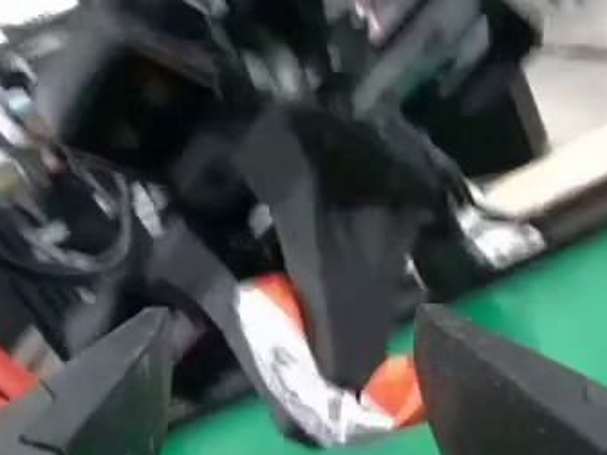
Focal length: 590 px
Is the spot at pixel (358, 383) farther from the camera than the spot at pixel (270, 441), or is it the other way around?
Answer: the spot at pixel (270, 441)
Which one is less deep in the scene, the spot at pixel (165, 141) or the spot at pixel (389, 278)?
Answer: the spot at pixel (389, 278)
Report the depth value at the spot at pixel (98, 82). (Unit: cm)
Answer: approximately 16.3 centimetres
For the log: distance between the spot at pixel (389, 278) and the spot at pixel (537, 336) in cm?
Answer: approximately 39.4 centimetres
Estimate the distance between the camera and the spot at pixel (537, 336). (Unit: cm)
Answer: approximately 49.2 centimetres
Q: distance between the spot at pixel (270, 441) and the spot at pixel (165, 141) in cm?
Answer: approximately 40.8 centimetres
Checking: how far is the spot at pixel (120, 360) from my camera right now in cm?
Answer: approximately 7.8 centimetres
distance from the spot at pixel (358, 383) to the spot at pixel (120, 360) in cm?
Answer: approximately 6.4 centimetres
